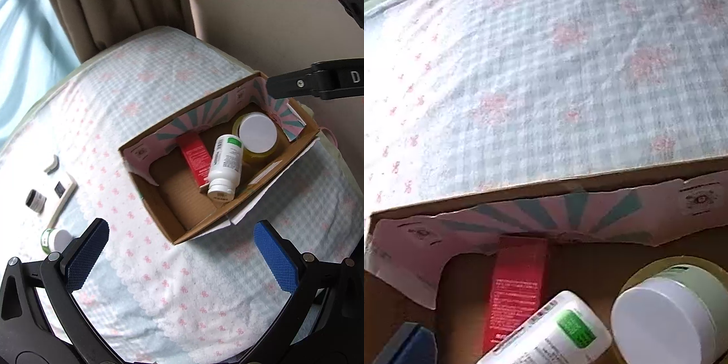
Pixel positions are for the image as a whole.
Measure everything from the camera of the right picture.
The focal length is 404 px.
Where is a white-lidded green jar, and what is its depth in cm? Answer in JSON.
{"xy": [672, 333], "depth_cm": 21.8}
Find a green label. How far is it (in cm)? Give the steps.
Pixel: (577, 328)
Opposite edges: (561, 312), (589, 344)
Size in pixels = sqrt((589 - 561)**2 + (344 - 312)**2) = 43 px
Physical size ~ 2.6 cm
Distance from the camera = focal length * physical size / size in pixels = 404 * 2.6 / 43 = 24.4 cm
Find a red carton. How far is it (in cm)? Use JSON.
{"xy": [518, 284], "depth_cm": 29.6}
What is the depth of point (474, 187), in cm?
38.8
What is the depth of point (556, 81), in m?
0.41
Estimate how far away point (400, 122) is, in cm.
45.6
